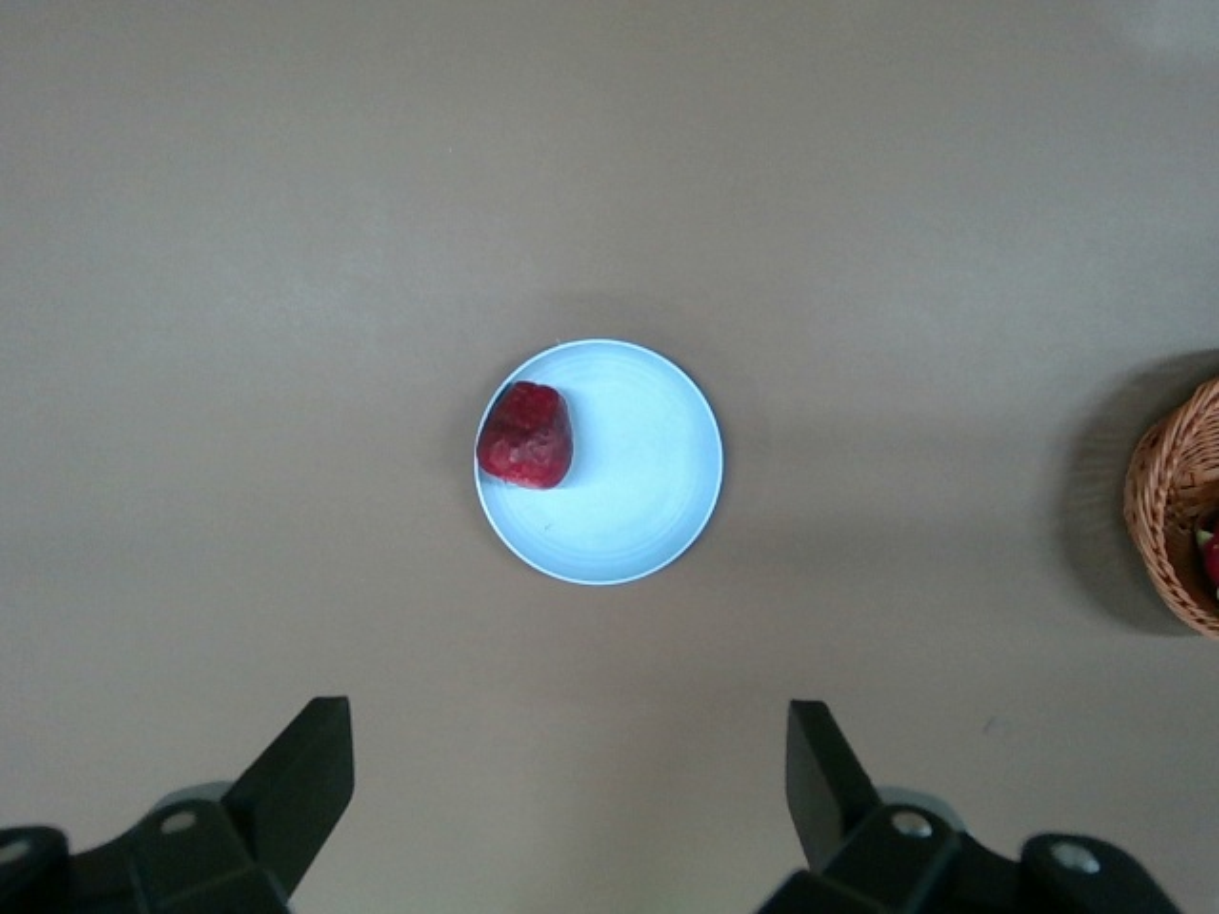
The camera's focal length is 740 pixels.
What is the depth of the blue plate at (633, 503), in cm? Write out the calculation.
True span ≈ 20.0 cm
Edges: (599, 339), (599, 583)
Span in pixels = 583 - 339 = 244 px
Distance from the camera = focal length × true span / span in pixels = 740 × 20.0 / 244 = 60.7 cm
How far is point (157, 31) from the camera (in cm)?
55.8
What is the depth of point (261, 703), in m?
0.642
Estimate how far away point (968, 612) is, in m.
0.651
